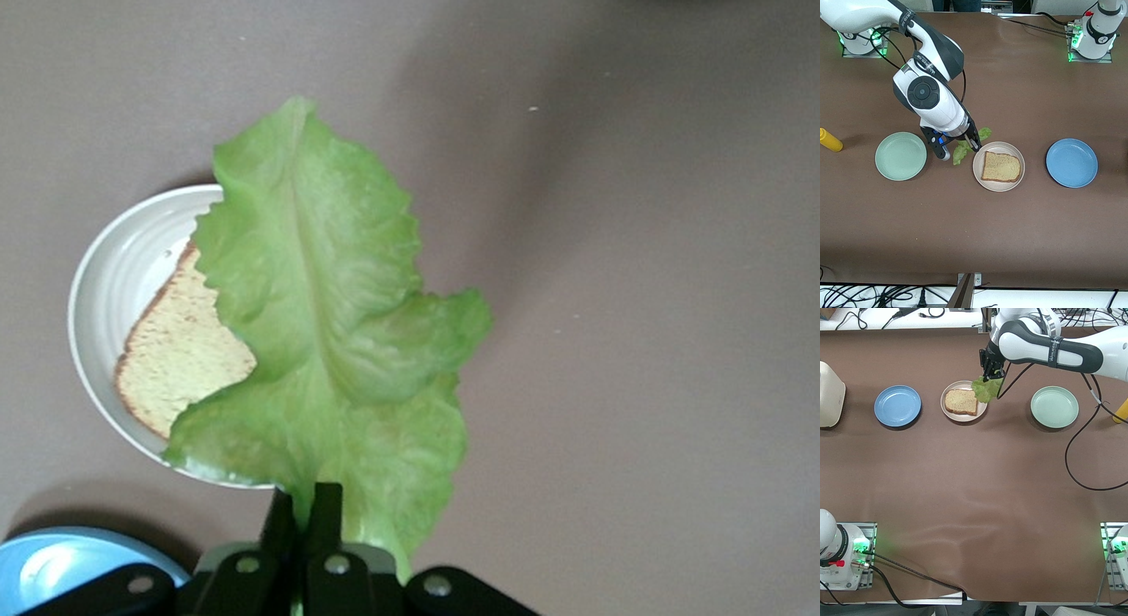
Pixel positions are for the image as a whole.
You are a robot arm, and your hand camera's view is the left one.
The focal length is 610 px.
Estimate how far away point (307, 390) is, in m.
0.148
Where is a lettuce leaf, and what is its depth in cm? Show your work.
Location: (318, 343)
Opposite edges: (296, 511), (366, 149)
Span in pixels = √((366 - 296)² + (511 - 149)²) = 369 px
Physical span ≈ 8.8 cm
Distance = focal length · physical span / span in pixels = 610 · 8.8 / 369 = 14.5 cm
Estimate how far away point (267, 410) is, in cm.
14.6
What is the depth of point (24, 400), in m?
0.414
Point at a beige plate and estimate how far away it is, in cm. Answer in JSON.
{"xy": [98, 296], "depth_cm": 35.4}
